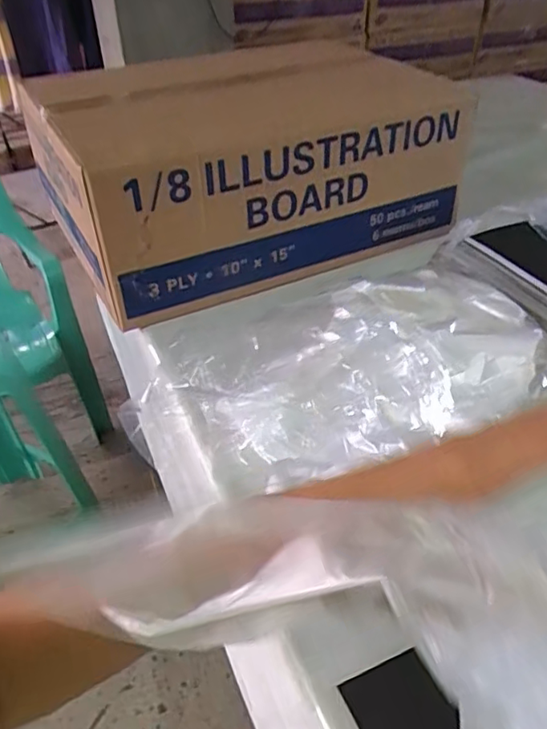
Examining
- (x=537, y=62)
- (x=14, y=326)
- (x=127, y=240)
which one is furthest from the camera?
(x=537, y=62)

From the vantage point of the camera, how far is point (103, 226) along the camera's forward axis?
0.623m

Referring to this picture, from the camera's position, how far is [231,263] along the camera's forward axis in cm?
73.7

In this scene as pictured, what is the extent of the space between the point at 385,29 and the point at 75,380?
145.3 cm

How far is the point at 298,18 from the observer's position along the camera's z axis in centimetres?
154.6

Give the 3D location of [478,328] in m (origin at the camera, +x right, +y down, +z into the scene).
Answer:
(0.223, -0.039, 0.638)

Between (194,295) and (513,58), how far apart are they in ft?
6.491

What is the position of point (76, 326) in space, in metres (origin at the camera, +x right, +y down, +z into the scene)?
(-0.594, -0.114, 1.768)

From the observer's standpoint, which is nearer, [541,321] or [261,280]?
[541,321]

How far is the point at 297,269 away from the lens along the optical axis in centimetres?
80.4

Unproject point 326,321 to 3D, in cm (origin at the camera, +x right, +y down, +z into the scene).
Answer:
(5.3, -4.3, 59.4)

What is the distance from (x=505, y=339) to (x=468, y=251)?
0.666 feet

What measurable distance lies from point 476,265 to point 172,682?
3.457ft

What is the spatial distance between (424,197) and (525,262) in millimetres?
167

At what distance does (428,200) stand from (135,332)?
45.5cm

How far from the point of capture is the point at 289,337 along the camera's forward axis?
1.926ft

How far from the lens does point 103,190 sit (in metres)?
0.617

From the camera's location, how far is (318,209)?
2.480 feet

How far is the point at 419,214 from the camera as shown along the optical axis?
2.790 ft

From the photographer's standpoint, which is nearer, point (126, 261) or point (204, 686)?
point (126, 261)

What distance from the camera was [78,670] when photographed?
302 millimetres

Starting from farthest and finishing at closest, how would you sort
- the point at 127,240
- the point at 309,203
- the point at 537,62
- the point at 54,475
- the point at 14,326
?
the point at 537,62 > the point at 14,326 > the point at 54,475 > the point at 309,203 > the point at 127,240

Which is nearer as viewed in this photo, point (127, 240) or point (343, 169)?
point (127, 240)
